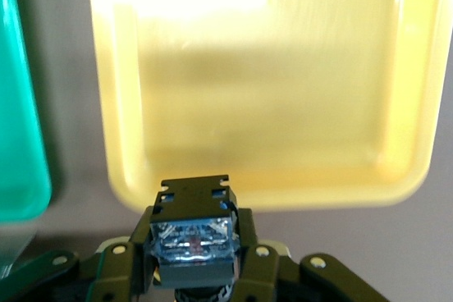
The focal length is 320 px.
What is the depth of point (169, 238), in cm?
12.5
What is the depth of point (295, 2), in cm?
25.1
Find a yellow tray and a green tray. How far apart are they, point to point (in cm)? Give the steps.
Yellow tray: pixel (272, 46), depth ≈ 25.8 cm
Green tray: pixel (3, 181), depth ≈ 27.2 cm
Difference in the image plane ≈ 25.6 cm
Depth difference = 27.2 - 25.8 = 1.4 cm
Distance = sqrt(difference in the image plane^2 + depth difference^2) = sqrt(25.6^2 + 1.4^2) = 25.6 cm
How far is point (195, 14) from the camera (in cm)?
24.9
